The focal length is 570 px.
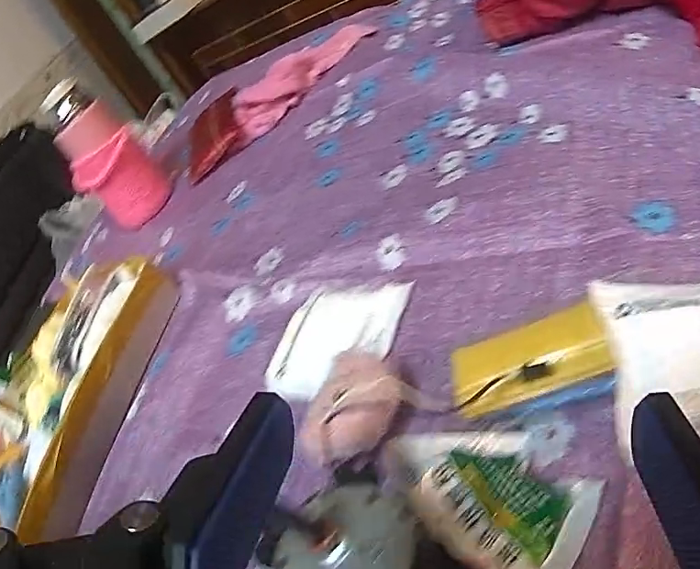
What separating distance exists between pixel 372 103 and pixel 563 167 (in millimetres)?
242

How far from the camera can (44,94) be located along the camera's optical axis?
1657 mm

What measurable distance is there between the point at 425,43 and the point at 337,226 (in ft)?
0.85

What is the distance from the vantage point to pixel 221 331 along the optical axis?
38.2 cm

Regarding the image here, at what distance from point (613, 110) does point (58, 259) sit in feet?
3.78

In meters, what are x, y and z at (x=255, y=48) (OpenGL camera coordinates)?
(-0.269, 0.609, -1.385)

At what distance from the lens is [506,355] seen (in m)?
0.22

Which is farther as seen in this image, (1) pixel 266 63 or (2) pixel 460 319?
(1) pixel 266 63

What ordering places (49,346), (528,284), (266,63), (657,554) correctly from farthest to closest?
(266,63) > (49,346) > (528,284) > (657,554)

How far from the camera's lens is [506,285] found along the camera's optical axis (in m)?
0.27

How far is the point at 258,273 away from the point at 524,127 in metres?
0.21

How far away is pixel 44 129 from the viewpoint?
1445 millimetres

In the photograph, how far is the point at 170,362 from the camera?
0.38 m

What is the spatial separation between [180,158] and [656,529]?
65.6 cm

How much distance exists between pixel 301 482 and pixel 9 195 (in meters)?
1.45

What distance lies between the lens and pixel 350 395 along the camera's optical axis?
0.24 meters

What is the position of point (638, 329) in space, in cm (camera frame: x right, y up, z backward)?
(10.5, -1.8, -18.8)

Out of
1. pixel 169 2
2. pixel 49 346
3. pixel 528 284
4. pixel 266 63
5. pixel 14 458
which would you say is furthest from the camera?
pixel 169 2

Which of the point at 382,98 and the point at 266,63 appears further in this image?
the point at 266,63

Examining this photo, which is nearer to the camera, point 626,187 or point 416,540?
point 416,540

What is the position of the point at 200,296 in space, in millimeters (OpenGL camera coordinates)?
(-117, -10, -429)

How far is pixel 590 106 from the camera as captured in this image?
1.062 feet

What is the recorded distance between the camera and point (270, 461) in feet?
0.34
